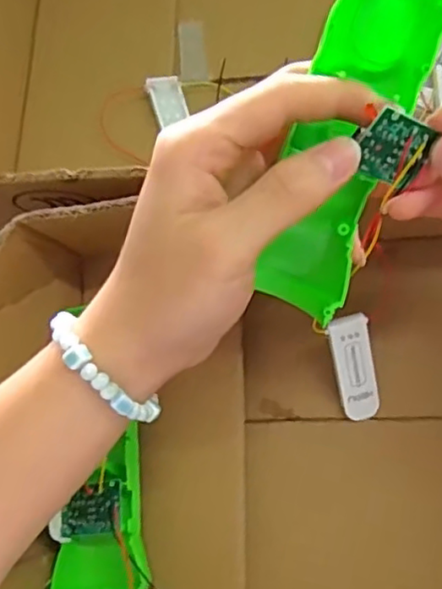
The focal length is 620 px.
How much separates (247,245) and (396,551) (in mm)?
196

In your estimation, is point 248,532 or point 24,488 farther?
point 248,532

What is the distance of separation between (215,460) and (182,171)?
16.1 cm

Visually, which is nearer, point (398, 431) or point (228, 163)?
point (228, 163)

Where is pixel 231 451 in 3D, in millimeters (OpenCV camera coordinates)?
(6, 82, 318)

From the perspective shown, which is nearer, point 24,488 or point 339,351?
point 24,488

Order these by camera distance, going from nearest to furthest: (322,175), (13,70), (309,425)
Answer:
(322,175), (309,425), (13,70)

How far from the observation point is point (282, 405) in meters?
0.338

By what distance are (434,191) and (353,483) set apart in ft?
0.526

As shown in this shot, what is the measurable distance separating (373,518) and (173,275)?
0.186 m

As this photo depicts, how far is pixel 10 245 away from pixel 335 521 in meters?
0.218

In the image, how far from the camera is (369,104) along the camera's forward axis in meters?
0.228

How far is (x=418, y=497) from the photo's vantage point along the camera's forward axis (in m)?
0.315

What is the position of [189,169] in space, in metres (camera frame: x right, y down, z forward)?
(-0.010, -0.042, 0.223)

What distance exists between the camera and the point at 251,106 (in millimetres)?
224

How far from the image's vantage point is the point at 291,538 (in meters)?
0.317

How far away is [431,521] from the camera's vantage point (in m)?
0.310

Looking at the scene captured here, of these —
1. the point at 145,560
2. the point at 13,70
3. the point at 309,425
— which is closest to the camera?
the point at 145,560

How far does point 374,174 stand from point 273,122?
44 millimetres

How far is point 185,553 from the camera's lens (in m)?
0.307

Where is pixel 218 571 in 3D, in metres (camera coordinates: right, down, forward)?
(-0.002, 0.140, 0.298)

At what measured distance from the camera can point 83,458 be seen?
9.91 inches

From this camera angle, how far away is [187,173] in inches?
8.80
